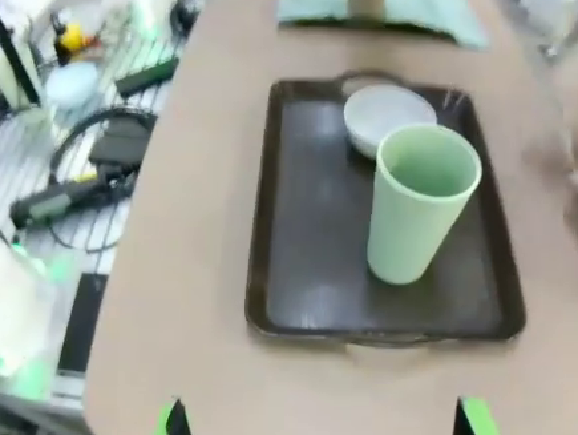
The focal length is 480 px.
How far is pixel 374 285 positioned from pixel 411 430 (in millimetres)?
157

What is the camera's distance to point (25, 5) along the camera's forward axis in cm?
110.9

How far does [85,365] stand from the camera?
59.0 centimetres

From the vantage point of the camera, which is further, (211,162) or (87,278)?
(87,278)

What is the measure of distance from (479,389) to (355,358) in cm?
13.0

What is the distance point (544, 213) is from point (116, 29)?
963mm

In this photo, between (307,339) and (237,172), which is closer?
(307,339)

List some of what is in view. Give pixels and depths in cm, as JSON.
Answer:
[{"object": "table", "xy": [189, 204], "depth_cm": 57.3}]

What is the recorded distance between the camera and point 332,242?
53.1cm

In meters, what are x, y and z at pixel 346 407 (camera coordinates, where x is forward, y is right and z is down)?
(0.425, 0.053, 0.178)

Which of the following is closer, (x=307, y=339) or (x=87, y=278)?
(x=307, y=339)

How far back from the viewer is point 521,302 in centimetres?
45.6

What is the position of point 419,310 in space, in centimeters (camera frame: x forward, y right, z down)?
(48.0, 13.5, 9.5)

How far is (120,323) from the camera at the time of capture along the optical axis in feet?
1.576

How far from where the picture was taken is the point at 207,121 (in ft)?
2.171

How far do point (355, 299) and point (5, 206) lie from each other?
0.650 meters

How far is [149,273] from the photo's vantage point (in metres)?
0.517

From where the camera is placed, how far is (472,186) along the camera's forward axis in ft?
1.222
